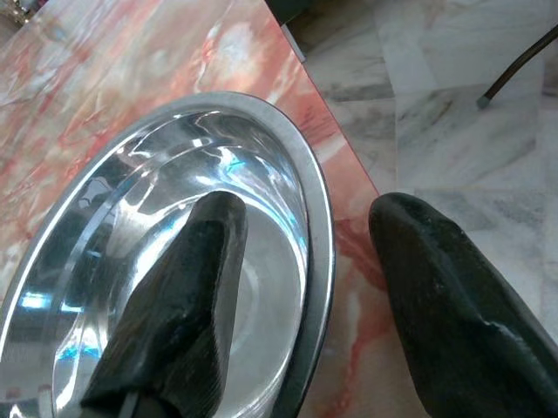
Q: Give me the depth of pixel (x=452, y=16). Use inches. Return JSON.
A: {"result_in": 40.8}
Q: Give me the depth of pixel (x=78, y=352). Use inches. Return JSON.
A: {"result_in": 6.0}
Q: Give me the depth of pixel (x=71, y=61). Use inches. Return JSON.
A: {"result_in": 17.9}
